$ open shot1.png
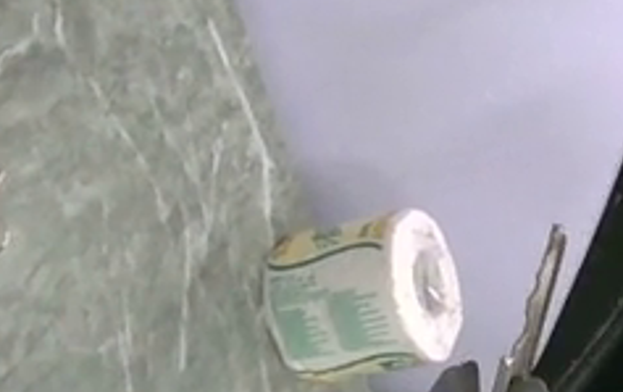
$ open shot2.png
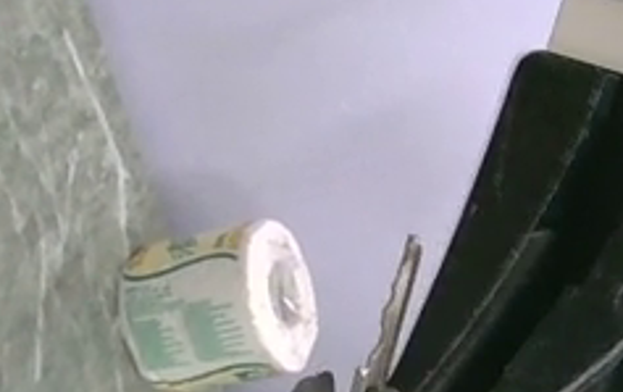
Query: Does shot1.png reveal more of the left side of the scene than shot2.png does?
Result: yes
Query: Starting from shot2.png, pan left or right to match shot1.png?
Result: left
